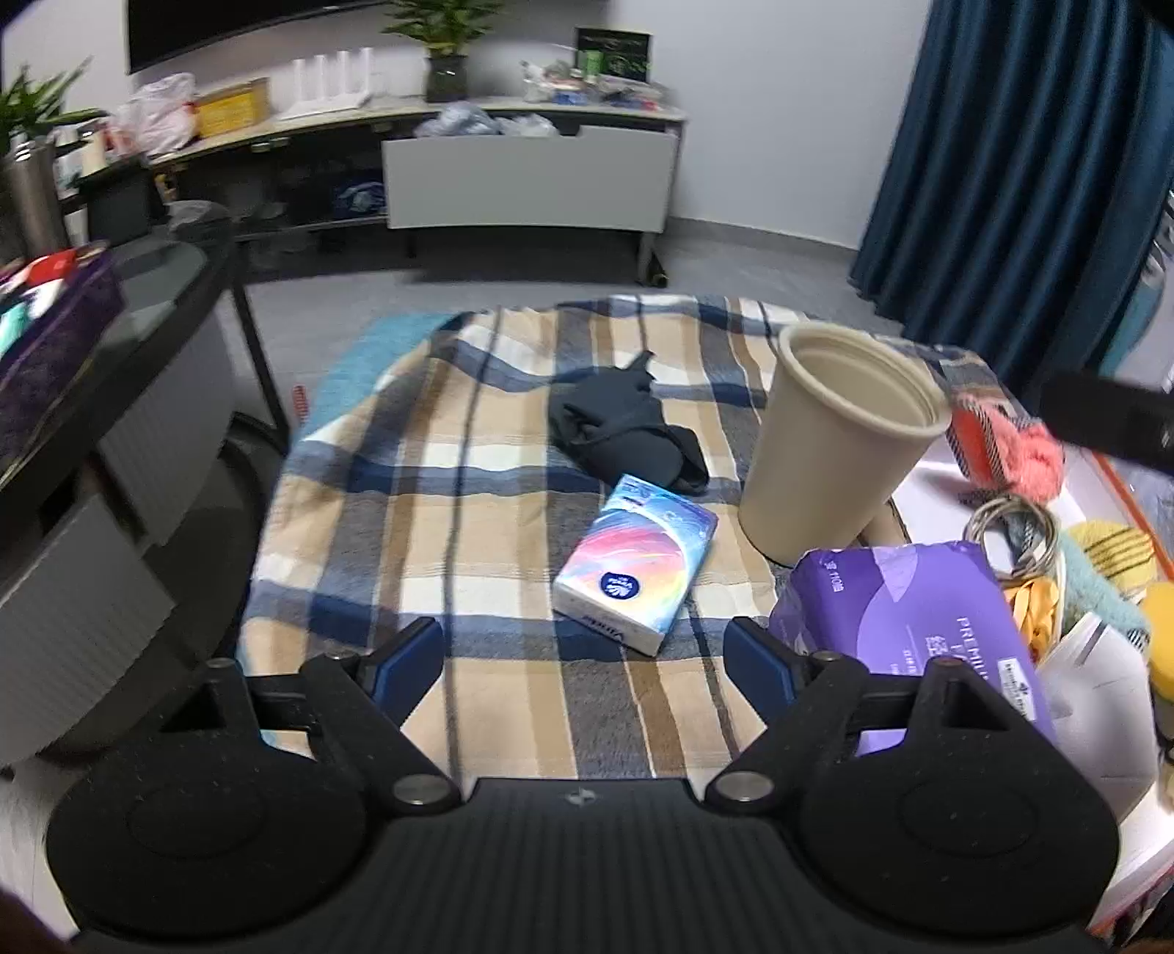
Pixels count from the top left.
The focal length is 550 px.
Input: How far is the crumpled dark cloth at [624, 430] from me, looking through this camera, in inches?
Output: 9.2
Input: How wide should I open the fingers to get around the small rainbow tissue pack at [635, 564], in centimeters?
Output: 4.6
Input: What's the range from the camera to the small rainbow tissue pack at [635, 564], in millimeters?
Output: 201
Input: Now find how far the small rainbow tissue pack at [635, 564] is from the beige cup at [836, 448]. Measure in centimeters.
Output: 8.5
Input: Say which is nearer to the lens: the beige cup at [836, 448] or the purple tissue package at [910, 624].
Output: purple tissue package
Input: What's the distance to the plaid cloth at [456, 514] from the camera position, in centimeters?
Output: 23.2
